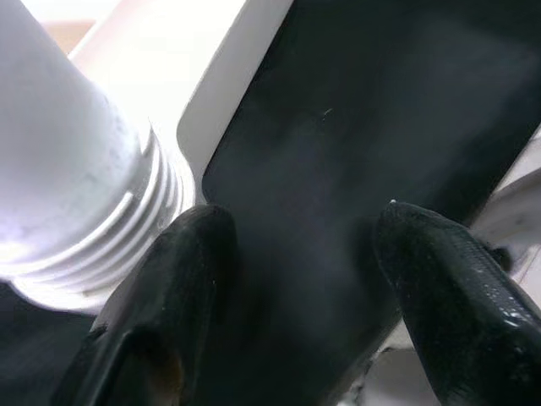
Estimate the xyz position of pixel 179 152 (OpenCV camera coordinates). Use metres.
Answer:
(-0.030, -0.015, 0.108)

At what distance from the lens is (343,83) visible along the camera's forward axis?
0.16 metres

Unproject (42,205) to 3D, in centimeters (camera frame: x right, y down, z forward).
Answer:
(-4.5, 0.1, 6.6)

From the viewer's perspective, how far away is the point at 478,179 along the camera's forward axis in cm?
13.1

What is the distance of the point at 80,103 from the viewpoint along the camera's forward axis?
0.07 m

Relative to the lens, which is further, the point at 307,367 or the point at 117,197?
the point at 307,367

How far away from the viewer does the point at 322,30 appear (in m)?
0.17

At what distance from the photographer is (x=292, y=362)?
0.10 meters

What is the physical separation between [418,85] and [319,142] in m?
0.05

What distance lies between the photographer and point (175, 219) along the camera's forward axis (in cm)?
8.4

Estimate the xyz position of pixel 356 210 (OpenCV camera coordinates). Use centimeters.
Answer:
(3.0, 0.3, 12.6)

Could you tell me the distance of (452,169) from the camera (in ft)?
0.44

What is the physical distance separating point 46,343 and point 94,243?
0.195ft

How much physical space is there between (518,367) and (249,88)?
143mm

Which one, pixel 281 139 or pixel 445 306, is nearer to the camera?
pixel 445 306

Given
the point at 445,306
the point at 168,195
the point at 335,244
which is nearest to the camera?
the point at 445,306

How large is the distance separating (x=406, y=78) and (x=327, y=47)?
1.63 inches

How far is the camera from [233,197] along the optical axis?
13.2 cm

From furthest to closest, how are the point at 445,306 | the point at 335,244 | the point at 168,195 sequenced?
the point at 335,244 → the point at 168,195 → the point at 445,306

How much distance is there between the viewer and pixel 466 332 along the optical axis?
0.195 ft
